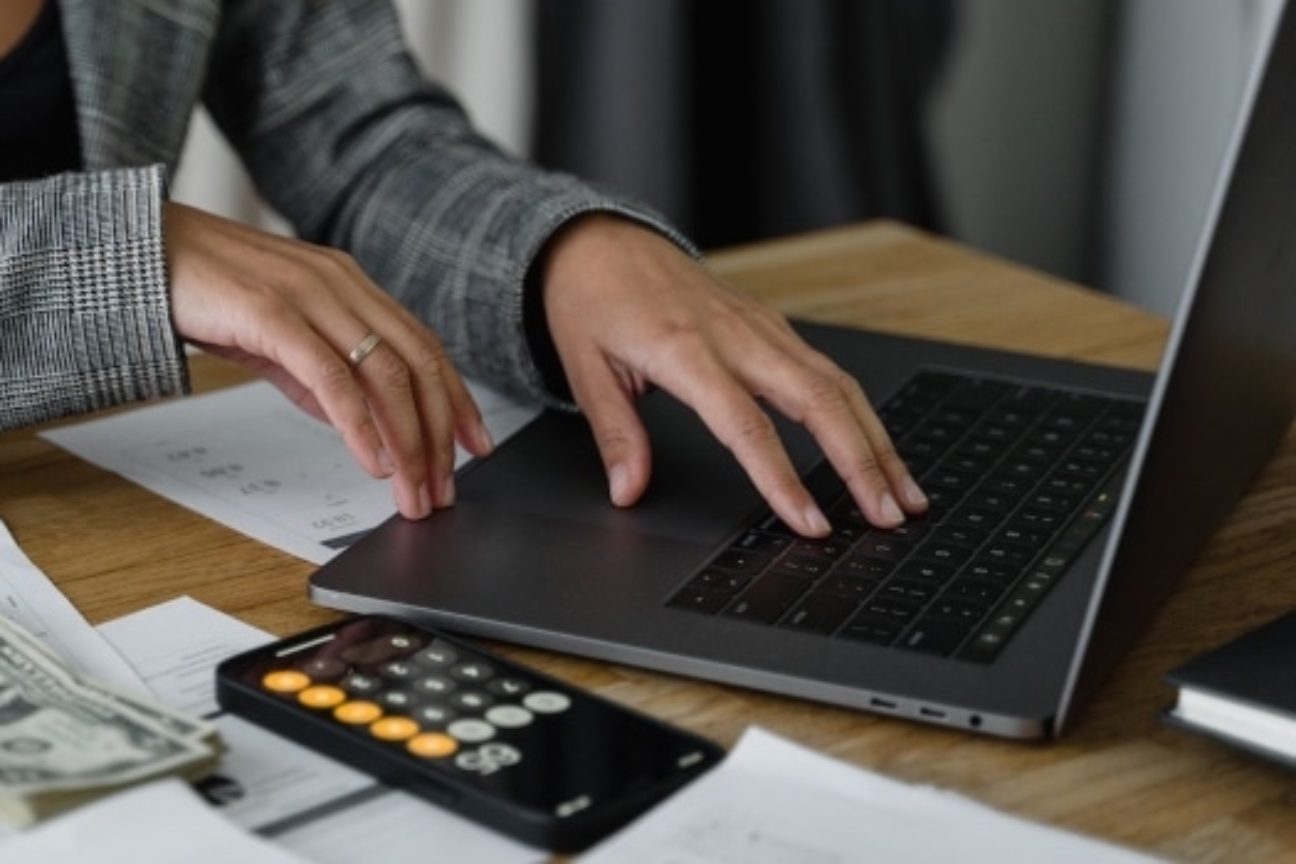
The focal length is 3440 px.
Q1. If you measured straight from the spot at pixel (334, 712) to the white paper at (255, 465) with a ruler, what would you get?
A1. About 29 cm apart.

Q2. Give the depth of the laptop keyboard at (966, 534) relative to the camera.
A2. The depth is 122 cm.

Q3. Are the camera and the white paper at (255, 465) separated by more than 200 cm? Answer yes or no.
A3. No

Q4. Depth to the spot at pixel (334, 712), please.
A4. I'd estimate 109 cm.

